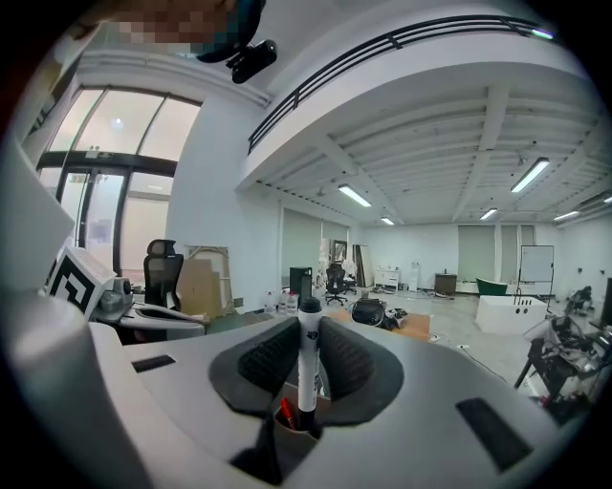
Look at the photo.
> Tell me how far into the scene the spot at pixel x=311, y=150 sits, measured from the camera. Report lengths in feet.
6 feet
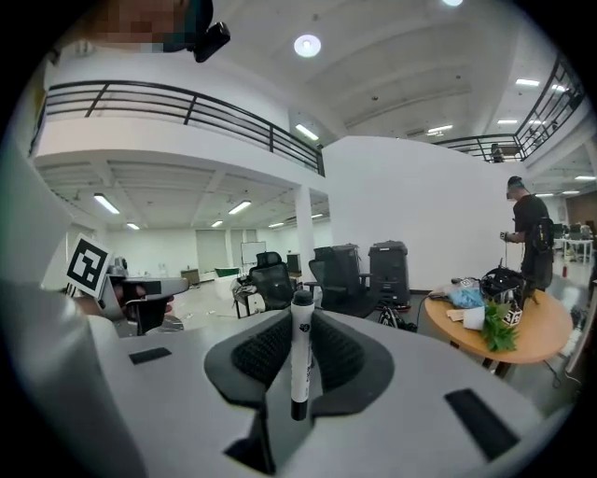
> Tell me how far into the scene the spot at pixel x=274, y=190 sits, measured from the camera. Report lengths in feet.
12 feet
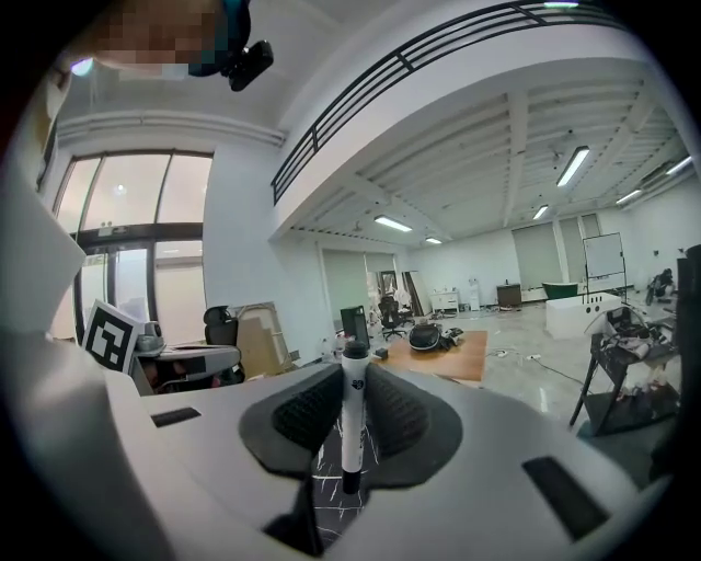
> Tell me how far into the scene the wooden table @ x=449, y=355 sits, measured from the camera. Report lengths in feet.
4 feet
